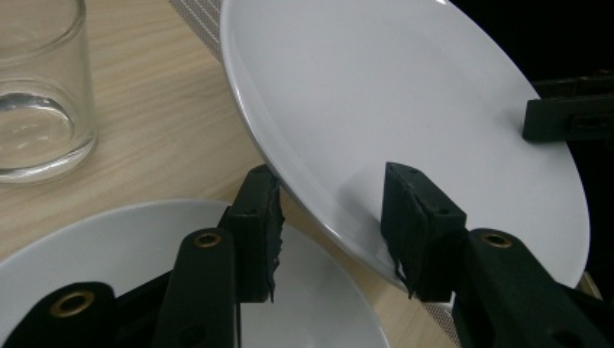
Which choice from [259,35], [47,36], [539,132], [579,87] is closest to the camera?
[259,35]

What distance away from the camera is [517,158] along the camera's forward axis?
0.176 m

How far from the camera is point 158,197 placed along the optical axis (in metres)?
0.184

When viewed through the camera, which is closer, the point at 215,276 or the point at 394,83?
the point at 215,276

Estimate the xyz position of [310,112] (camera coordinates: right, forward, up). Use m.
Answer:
(0.002, 0.122, 0.024)

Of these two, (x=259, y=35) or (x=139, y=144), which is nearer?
(x=259, y=35)

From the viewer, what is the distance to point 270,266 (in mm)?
80

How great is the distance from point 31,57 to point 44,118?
35mm

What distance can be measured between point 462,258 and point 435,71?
15.2cm

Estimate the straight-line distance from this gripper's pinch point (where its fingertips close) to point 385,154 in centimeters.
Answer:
3.8

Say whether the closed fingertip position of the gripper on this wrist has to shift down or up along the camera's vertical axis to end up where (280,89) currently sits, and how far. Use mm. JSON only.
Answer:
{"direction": "up", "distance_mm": 38}

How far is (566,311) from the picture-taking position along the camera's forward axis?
50 mm

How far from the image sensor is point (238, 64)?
0.100 m

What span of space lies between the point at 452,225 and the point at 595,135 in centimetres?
16.2

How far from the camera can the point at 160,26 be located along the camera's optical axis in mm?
254

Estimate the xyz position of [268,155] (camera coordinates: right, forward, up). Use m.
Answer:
(-0.011, 0.091, 0.005)

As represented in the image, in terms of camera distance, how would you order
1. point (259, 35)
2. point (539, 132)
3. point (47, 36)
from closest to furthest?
1. point (259, 35)
2. point (47, 36)
3. point (539, 132)

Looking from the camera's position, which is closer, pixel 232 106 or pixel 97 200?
pixel 97 200

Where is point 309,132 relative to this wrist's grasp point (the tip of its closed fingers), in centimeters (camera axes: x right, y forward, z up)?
(-0.8, 0.2, 2.3)

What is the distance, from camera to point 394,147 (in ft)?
0.474

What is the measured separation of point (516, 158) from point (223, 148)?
0.595 feet

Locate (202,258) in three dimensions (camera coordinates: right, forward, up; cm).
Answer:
(-2.1, 6.4, -1.7)

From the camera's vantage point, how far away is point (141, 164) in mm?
190

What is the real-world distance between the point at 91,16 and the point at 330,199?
246mm

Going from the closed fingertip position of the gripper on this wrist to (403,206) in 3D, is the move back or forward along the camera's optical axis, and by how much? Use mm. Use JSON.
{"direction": "back", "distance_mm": 29}

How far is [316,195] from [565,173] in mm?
160

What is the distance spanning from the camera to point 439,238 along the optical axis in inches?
2.81
